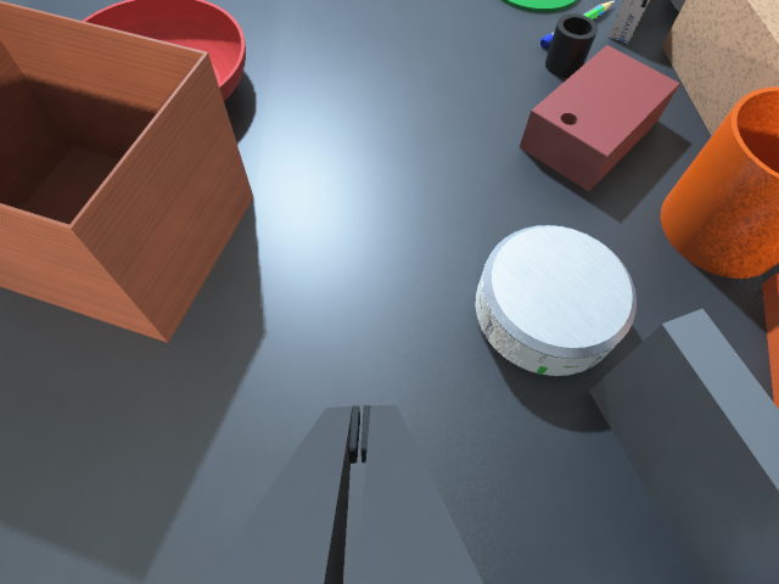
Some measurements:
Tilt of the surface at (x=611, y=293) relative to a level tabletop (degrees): 0
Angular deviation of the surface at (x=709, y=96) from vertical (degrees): 0
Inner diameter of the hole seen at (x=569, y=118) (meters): 0.011
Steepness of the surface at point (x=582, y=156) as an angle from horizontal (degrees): 90
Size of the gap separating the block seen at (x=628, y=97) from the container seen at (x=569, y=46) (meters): 0.013
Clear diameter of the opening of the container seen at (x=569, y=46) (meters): 0.022
